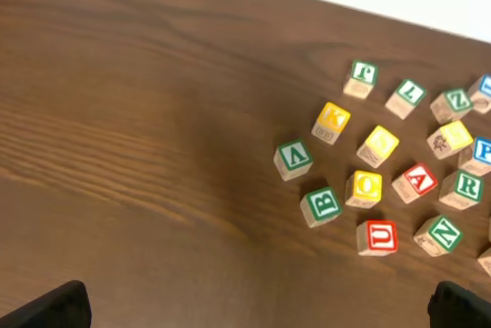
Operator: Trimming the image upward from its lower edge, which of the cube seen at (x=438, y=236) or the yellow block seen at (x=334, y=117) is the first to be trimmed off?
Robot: the cube
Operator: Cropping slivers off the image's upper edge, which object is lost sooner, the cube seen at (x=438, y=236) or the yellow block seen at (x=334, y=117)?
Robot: the yellow block
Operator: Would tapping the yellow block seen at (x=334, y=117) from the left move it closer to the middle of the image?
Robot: no
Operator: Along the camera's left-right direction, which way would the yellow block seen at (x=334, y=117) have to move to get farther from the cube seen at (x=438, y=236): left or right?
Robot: left
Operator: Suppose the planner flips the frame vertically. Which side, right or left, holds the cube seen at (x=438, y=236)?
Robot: right
